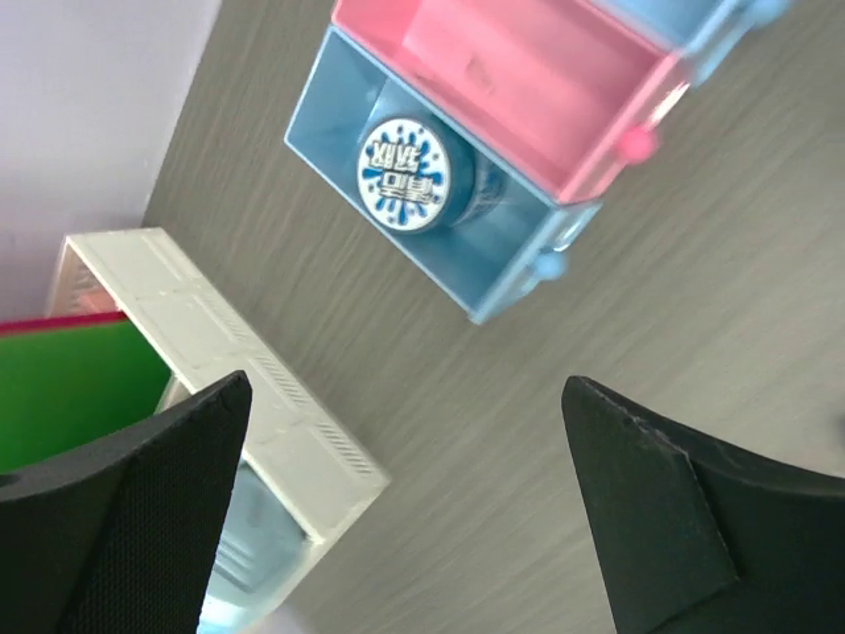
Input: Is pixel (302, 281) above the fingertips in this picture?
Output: Yes.
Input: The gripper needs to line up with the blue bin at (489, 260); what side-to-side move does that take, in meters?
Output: 0.047 meters to the right.
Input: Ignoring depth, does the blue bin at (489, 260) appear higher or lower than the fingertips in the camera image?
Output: Higher.
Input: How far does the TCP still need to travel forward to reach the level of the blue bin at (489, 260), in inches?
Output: 6.4 inches.
